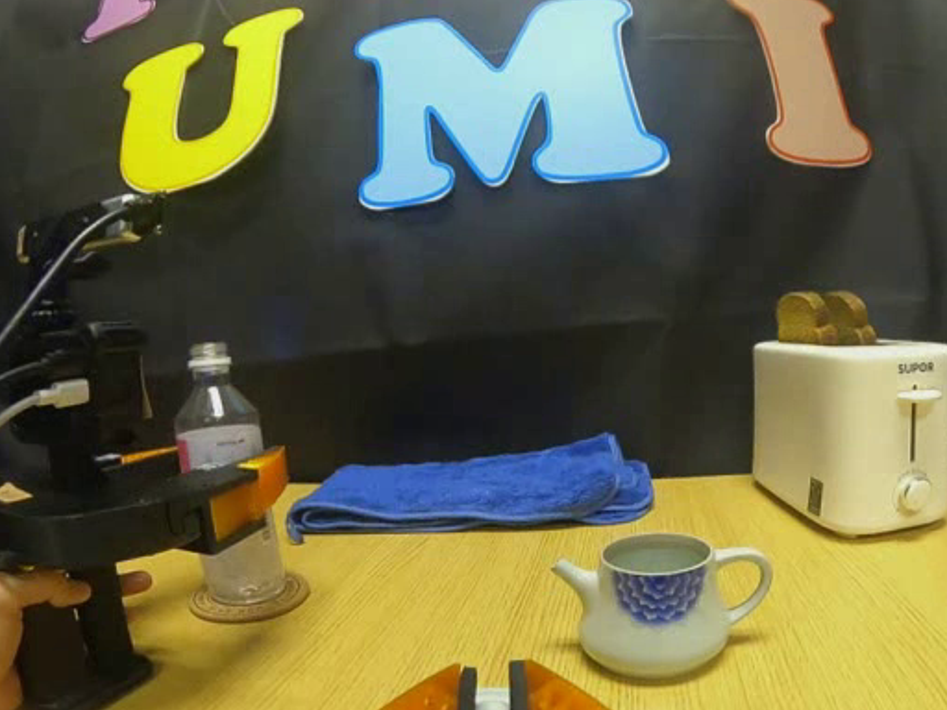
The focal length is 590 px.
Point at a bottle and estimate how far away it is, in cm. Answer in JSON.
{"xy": [215, 424], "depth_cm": 33.2}
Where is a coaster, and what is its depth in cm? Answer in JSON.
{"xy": [208, 605], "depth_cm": 36.2}
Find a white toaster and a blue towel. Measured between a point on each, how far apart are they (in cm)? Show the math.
White toaster: pixel (857, 402), depth: about 37.3 cm
Blue towel: pixel (568, 485), depth: about 54.7 cm
Offset across the image: about 21.3 cm
Depth offset = 54.7 - 37.3 = 17.4 cm
Straight-line distance = sqrt(offset across the image^2 + depth offset^2) = sqrt(21.3^2 + 17.4^2) = 27.5 cm
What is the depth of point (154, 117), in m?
0.648
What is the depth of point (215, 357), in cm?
34.7
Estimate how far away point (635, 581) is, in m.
0.262
